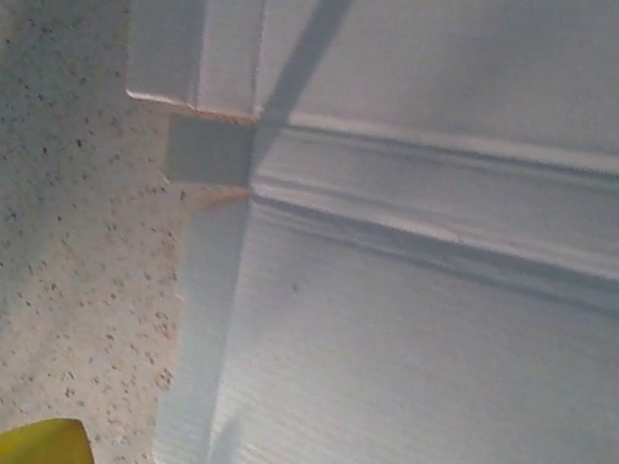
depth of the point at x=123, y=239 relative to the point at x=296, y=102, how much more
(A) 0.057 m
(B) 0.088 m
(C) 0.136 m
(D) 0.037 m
(A) 0.057 m
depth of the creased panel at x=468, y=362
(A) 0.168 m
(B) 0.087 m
(A) 0.168 m
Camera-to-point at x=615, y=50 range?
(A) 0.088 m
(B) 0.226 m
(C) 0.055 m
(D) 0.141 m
(D) 0.141 m
